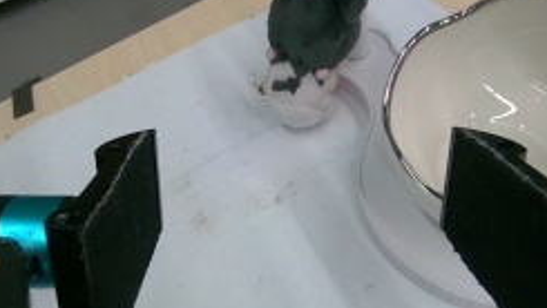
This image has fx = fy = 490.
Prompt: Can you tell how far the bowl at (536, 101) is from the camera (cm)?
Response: About 28.9 centimeters

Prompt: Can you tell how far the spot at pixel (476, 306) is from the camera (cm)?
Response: About 26.1 centimeters

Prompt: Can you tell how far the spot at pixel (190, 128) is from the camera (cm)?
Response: About 38.7 centimeters

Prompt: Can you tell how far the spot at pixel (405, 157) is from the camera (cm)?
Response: About 25.1 centimeters

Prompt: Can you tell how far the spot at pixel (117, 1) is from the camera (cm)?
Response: About 170.6 centimeters

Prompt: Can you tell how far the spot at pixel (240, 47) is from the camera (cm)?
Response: About 43.6 centimeters

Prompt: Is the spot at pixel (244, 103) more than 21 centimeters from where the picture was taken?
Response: Yes

